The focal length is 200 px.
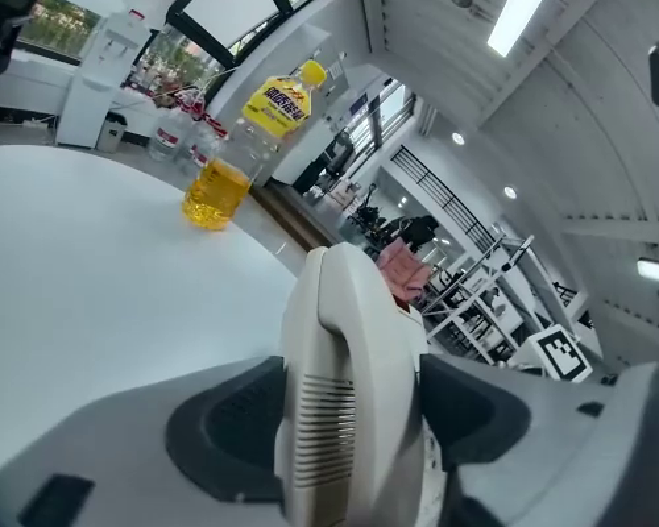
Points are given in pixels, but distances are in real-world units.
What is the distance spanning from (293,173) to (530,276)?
3862mm

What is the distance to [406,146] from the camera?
5.831 metres

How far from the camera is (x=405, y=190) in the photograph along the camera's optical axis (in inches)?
238.99

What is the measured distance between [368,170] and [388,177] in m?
0.709

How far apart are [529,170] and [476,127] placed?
1.028 metres

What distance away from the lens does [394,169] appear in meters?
6.030

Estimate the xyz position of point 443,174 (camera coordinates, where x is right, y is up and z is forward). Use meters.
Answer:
(3.758, 3.002, 5.670)

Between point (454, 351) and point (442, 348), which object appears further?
point (454, 351)

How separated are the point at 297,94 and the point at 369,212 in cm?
530.1

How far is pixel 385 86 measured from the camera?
3301 millimetres

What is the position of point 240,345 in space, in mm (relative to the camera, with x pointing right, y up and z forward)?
(-76, -69, 158)

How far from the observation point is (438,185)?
5.783m

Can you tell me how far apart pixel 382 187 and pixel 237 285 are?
6797mm

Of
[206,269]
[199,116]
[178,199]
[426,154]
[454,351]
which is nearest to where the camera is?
[206,269]

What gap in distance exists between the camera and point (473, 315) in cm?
219.8

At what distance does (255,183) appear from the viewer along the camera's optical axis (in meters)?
2.447

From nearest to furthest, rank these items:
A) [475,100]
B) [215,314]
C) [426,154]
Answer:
[215,314]
[475,100]
[426,154]

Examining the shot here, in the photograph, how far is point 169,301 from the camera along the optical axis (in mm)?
137

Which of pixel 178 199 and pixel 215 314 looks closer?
pixel 215 314

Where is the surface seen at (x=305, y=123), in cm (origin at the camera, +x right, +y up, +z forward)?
(-33.8, 174.4, 218.5)

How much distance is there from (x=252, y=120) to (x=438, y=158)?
739.5cm

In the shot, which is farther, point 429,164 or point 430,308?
point 429,164

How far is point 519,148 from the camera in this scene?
1.784 m
